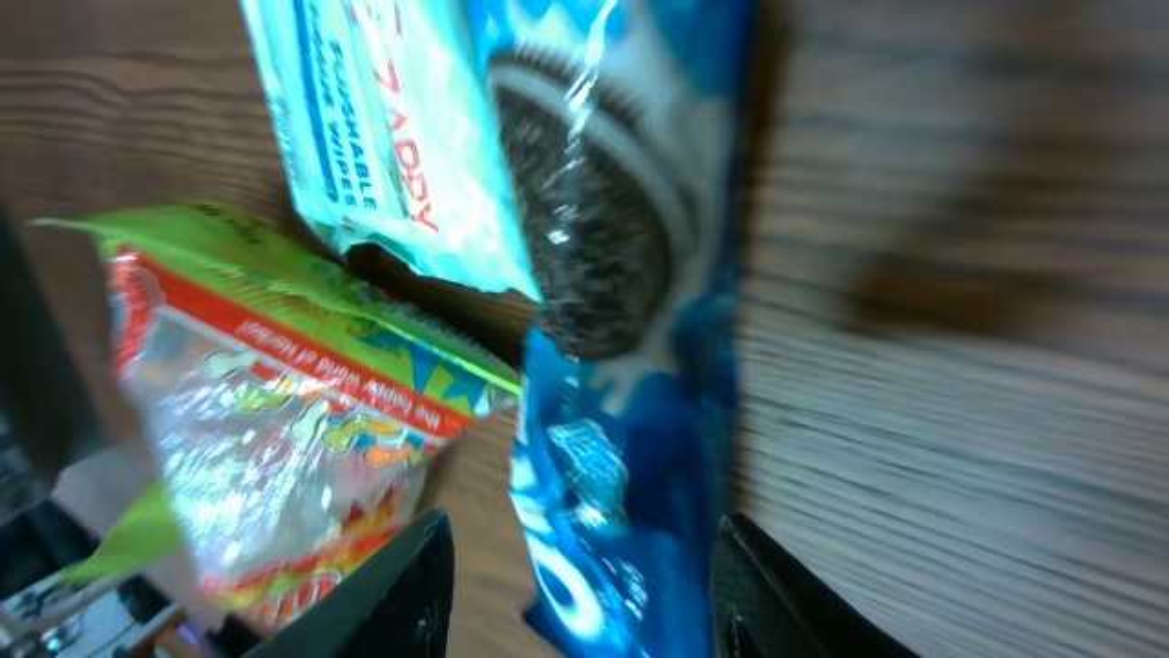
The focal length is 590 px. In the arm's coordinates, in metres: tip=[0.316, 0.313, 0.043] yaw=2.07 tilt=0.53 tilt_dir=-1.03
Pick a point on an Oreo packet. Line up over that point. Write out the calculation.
Oreo packet: pixel (621, 329)
Spot straight below the gripper: (634, 473)
Error right in the image ≈ -0.002 m
Error up in the image ≈ 0.031 m
Image right, in the arm's axes = (cos(yaw), sin(yaw)) = (cos(2.07), sin(2.07)) = (-0.479, 0.878)
Image up, in the arm's axes = (-sin(yaw), cos(yaw)) = (-0.878, -0.479)
Move = error right × image right + error up × image up = -0.002 × (-0.479, 0.878) + 0.031 × (-0.878, -0.479) = (-0.026, -0.017) m
Goal = tip + move = (0.316, 0.313) + (-0.026, -0.017) = (0.290, 0.296) m
Length of the move = √((-0.026)² + (-0.017)²) = 0.031 m
Lined up already (within 0.02 m)? 0.031 ≥ 0.02, so no
